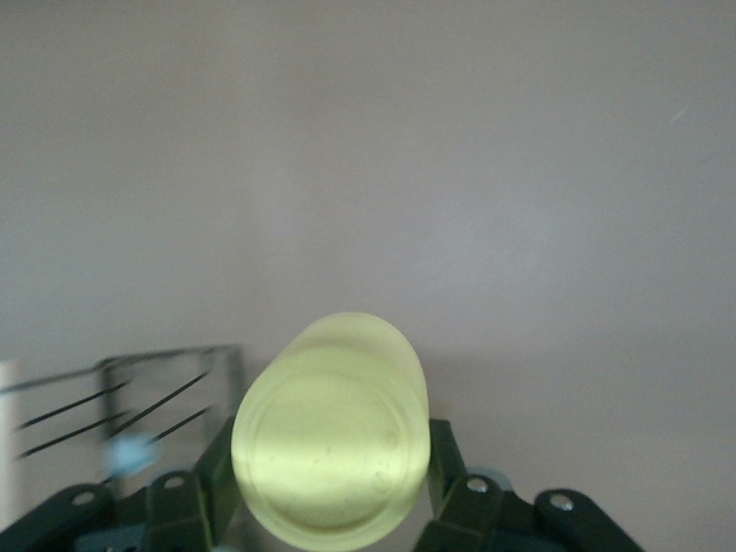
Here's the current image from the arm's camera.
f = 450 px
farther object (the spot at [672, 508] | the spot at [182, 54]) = the spot at [182, 54]
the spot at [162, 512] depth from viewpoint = 10.2 centimetres
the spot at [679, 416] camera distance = 35.8 centimetres
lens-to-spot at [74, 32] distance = 44.2 centimetres
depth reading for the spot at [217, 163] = 41.7 centimetres
